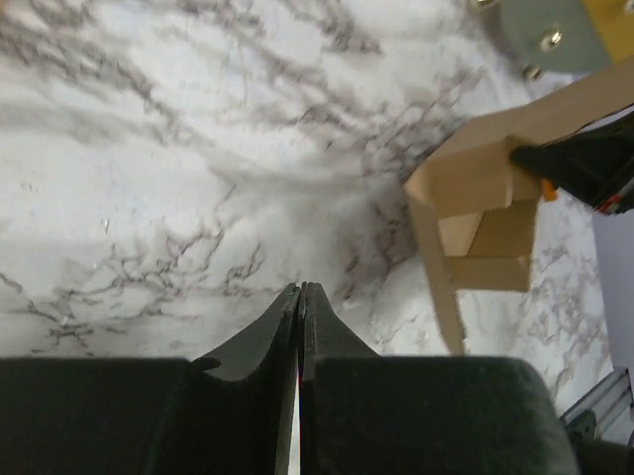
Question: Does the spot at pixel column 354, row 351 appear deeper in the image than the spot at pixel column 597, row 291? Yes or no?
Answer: No

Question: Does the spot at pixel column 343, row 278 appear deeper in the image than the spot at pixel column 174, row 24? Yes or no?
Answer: Yes

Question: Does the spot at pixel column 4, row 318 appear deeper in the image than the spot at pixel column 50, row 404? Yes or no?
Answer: Yes

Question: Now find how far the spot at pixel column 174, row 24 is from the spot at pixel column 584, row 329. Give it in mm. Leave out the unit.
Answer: 657

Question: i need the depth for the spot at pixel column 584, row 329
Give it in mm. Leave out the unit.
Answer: 582

